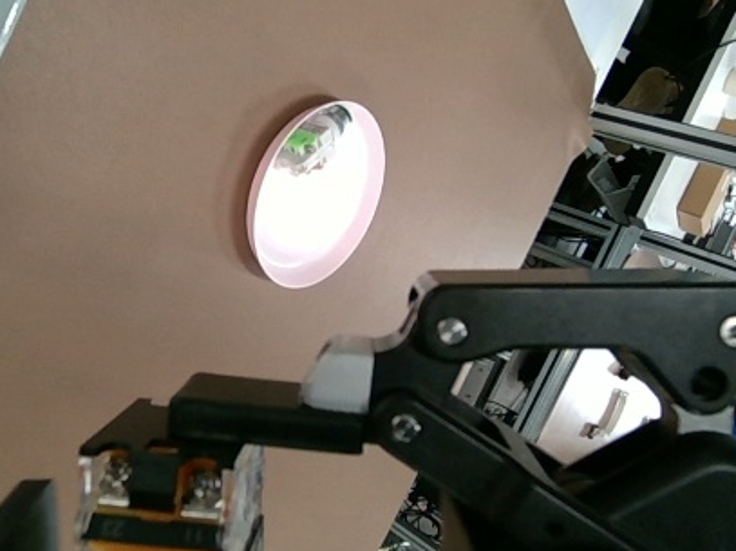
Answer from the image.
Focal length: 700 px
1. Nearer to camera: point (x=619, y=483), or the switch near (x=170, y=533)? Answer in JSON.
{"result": "switch near (x=170, y=533)"}
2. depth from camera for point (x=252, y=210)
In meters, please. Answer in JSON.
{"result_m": 0.596}
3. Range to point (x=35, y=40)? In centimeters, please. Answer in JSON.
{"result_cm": 39.5}
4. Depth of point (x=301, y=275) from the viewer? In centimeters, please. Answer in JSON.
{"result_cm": 68.5}
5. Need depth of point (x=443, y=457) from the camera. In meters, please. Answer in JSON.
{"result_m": 0.140}
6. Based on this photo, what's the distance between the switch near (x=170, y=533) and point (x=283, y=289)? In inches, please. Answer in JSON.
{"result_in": 22.4}
